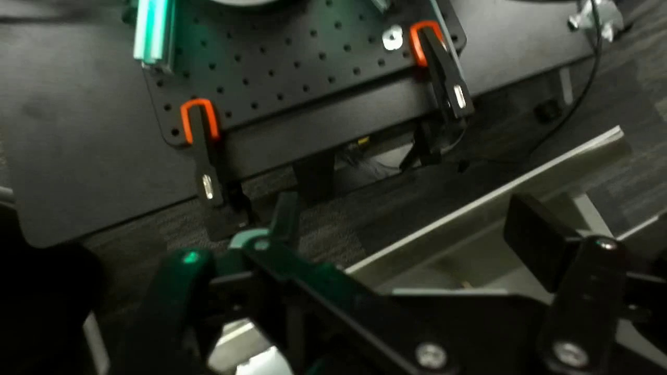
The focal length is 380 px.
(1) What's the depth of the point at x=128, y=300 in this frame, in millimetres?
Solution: about 1149 millimetres
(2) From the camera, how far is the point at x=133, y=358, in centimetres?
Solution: about 7 centimetres
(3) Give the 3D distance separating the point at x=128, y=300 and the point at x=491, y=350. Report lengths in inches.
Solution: about 51 inches
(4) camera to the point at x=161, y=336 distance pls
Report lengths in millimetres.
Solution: about 79 millimetres
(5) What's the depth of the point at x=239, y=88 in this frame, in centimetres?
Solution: about 37 centimetres
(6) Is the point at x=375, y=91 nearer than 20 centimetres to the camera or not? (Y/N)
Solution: N
